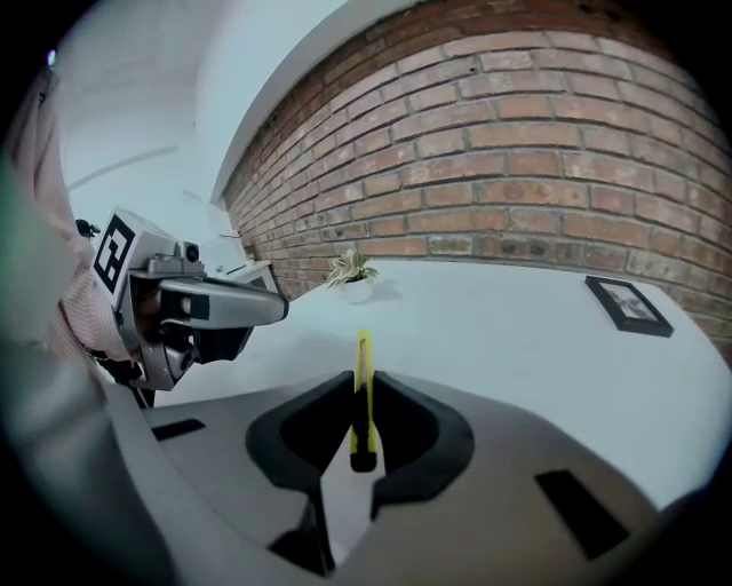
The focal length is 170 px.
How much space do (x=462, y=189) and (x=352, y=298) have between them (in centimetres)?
32.6

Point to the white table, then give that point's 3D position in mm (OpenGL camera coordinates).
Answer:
(503,333), at (153, -50, -161)

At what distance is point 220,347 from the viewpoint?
13.4 centimetres

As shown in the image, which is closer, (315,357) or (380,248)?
(315,357)

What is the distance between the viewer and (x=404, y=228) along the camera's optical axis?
436mm

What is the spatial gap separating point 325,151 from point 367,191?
0.220 metres

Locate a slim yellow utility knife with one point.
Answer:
[363, 402]

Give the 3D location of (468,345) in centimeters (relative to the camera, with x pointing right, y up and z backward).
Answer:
(10.8, -5.9, -16.4)

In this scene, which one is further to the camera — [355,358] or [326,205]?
[326,205]

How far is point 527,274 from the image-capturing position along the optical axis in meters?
0.262

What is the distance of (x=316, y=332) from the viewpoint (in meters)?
0.246

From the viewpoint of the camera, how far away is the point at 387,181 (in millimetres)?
403

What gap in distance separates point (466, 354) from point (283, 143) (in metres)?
0.905

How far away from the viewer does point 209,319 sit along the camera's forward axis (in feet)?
0.335

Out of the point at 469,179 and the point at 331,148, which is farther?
the point at 331,148

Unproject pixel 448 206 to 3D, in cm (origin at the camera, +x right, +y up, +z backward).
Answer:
(18.3, 18.9, -34.5)

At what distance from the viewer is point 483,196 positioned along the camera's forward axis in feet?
0.960

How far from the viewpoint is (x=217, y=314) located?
0.346 feet

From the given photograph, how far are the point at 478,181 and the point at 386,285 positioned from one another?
29.6 cm
